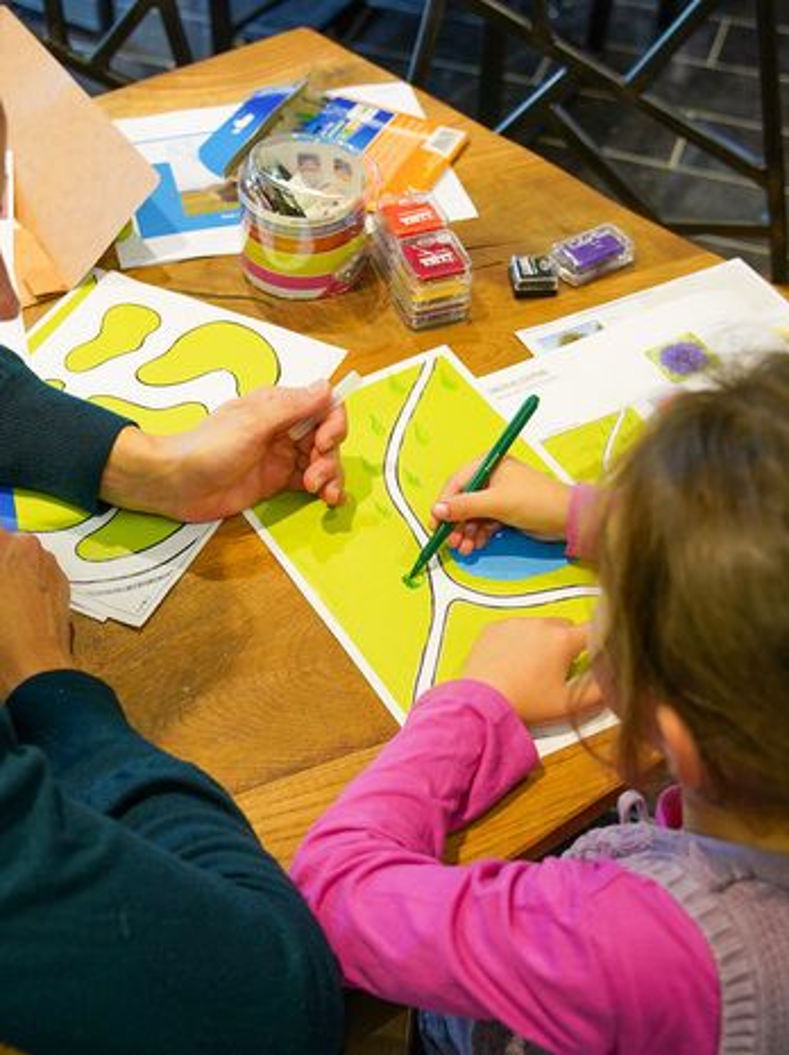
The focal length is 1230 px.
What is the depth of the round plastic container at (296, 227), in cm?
123.7
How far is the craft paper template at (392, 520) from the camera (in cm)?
104.1
